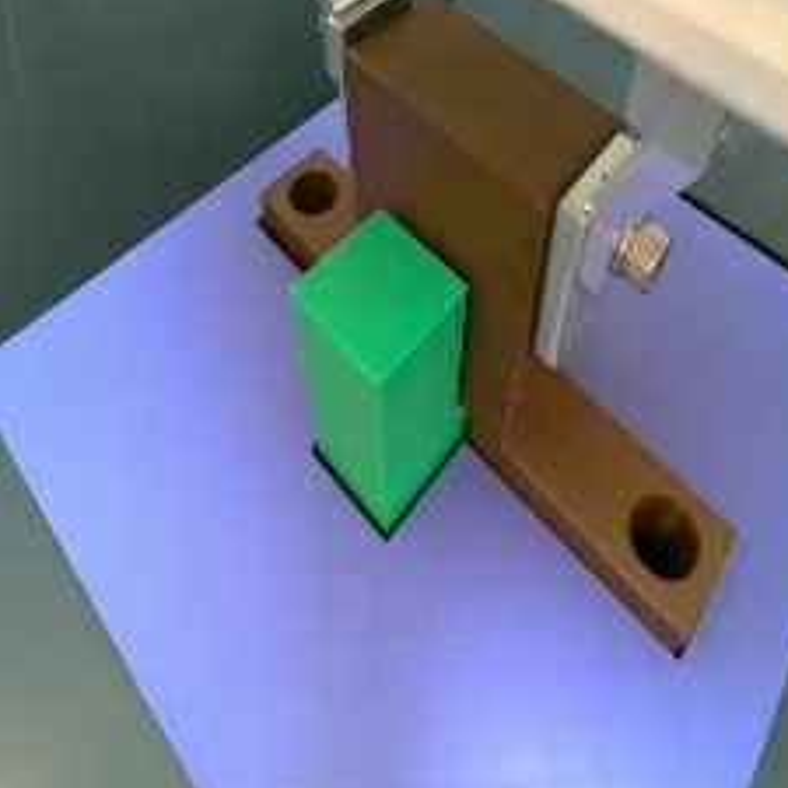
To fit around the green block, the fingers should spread 4cm.
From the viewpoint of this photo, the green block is 12cm away.
